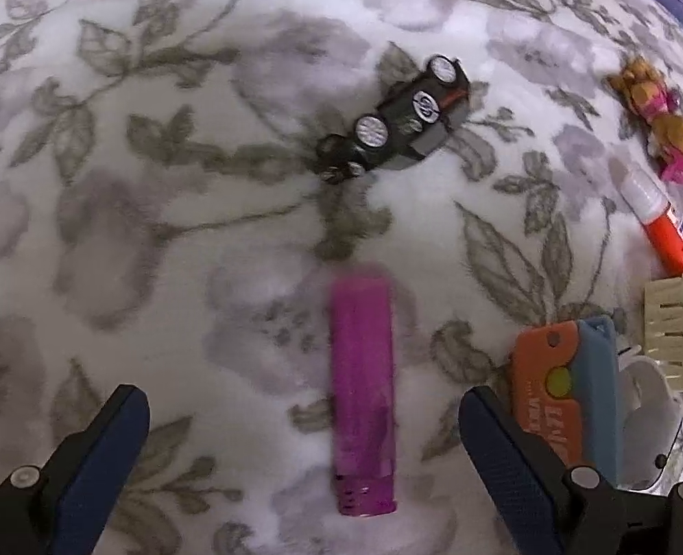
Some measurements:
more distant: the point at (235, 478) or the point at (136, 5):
point at (136, 5)
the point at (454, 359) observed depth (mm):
147
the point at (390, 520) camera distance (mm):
130
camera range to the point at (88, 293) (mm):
135
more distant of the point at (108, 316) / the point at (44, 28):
point at (44, 28)
